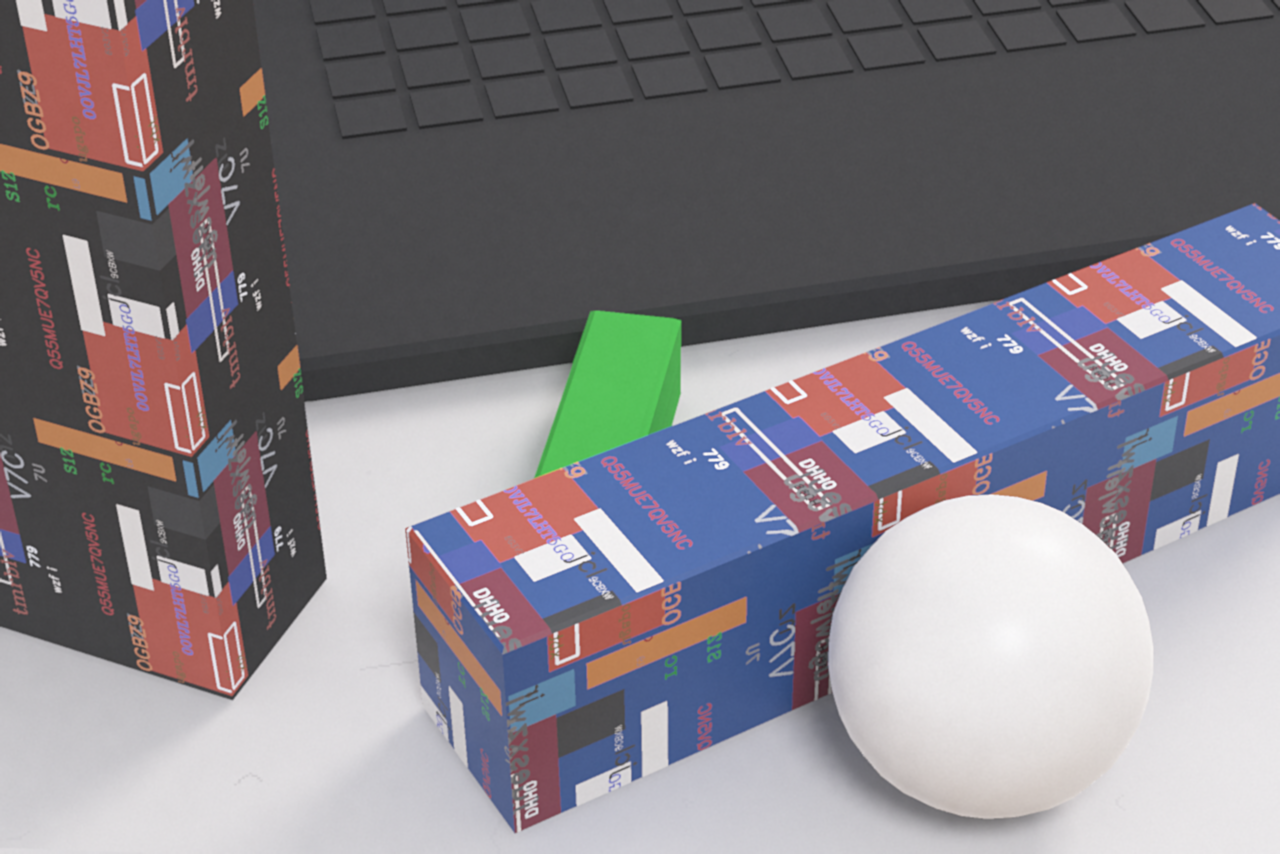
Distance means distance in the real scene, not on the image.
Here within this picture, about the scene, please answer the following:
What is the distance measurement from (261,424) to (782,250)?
15.5cm

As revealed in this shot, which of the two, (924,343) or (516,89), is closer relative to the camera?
(924,343)

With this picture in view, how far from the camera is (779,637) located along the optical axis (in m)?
0.44

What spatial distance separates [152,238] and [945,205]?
23.1 cm

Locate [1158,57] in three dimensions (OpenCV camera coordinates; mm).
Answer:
(132, -94, 620)

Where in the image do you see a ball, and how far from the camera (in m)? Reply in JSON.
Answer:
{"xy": [990, 656], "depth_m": 0.402}

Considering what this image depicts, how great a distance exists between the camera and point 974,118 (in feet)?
1.96

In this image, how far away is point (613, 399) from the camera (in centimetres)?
49.7

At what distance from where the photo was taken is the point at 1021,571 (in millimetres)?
407

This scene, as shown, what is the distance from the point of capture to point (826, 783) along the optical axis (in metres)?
0.45

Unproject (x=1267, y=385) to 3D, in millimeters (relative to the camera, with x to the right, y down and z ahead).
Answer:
(124, -8, 481)

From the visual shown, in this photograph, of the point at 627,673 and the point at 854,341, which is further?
the point at 854,341

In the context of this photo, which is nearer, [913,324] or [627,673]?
[627,673]

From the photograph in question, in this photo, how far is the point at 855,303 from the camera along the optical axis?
0.55 meters

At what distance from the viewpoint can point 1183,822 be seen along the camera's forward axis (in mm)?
437

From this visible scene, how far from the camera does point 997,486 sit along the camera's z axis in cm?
45.3

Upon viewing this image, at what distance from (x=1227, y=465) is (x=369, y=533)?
17.5cm

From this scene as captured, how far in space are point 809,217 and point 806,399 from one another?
11.7 cm
